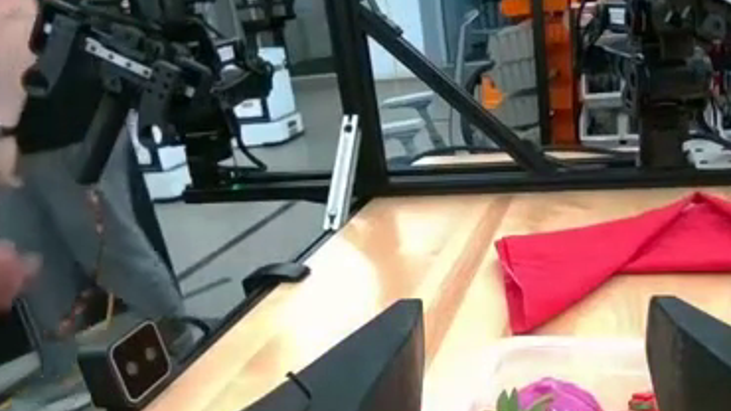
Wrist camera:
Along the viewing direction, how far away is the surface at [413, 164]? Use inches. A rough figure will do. Roughly 34 inches from the viewpoint.
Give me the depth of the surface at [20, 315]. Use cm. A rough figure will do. It's 242 centimeters away.
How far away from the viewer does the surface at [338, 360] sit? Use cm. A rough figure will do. It's roughly 8 centimeters from the lens.
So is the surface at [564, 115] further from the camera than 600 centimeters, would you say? No.
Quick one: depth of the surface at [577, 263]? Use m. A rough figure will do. 0.51 meters, roughly.
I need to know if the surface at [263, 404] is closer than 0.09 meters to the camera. Yes.
